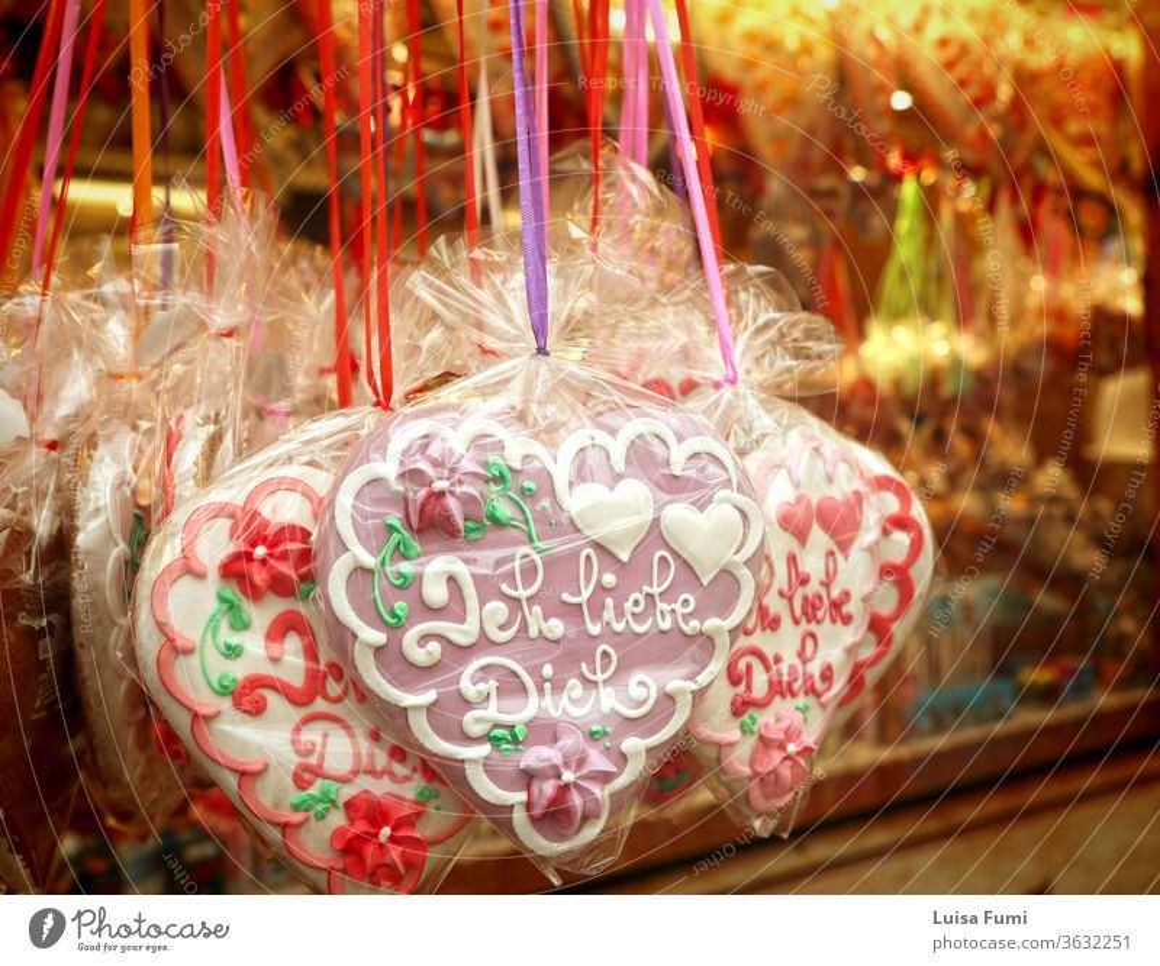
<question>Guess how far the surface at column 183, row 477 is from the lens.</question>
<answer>0.675m</answer>
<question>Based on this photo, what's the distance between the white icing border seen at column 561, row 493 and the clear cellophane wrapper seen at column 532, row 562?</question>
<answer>0.025m</answer>
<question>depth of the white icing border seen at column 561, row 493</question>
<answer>0.619m</answer>
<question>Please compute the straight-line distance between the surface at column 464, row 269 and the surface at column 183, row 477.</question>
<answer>0.131m</answer>
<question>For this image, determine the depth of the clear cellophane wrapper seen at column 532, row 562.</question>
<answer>0.615m</answer>
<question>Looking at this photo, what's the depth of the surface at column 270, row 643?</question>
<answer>0.624m</answer>
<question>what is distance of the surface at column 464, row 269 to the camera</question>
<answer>0.677m</answer>
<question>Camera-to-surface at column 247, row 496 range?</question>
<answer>0.626m</answer>
